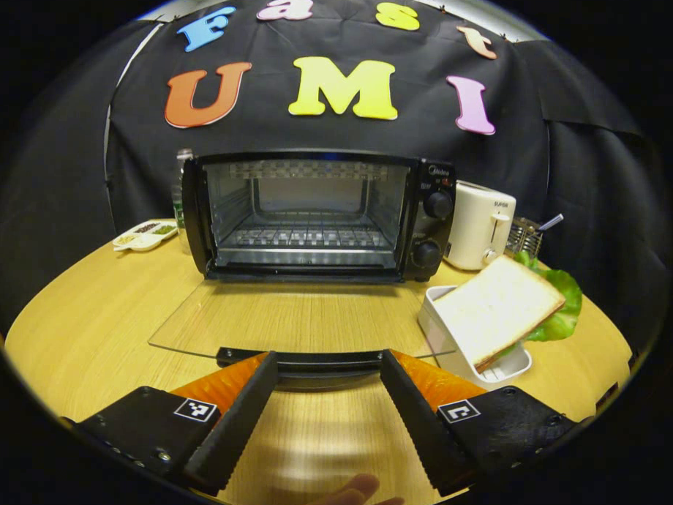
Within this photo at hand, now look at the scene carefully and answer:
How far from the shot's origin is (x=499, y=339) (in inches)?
6.04

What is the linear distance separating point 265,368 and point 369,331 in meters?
0.14

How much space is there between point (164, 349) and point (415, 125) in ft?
2.62

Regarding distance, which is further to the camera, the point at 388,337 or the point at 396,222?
the point at 396,222

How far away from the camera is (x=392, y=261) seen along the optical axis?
12.44 inches

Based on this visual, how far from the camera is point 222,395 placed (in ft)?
0.27

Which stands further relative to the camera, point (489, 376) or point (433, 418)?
point (489, 376)

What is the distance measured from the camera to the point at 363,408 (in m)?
0.15

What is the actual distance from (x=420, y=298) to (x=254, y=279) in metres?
0.23

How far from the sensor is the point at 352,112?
0.56 metres

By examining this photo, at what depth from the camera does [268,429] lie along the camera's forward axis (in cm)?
12.4

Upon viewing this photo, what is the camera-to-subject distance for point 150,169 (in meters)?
0.55

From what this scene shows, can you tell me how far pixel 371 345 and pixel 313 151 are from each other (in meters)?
0.24

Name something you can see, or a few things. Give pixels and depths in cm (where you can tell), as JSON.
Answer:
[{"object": "divided condiment dish", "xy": [145, 236], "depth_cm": 39.8}, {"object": "wire utensil holder", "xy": [523, 238]}, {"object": "bottle", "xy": [178, 212]}, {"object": "black electric oven", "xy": [307, 216]}, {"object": "wooden table", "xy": [88, 334]}, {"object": "white tray", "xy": [449, 343], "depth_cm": 17.9}]

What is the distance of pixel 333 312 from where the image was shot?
26.5 cm

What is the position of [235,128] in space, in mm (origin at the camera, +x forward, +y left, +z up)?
(550, 293, 416)

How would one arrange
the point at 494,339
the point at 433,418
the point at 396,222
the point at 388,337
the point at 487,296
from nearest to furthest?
the point at 433,418
the point at 494,339
the point at 487,296
the point at 388,337
the point at 396,222

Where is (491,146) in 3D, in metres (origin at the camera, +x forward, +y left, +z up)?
(0.604, -0.545, 0.427)
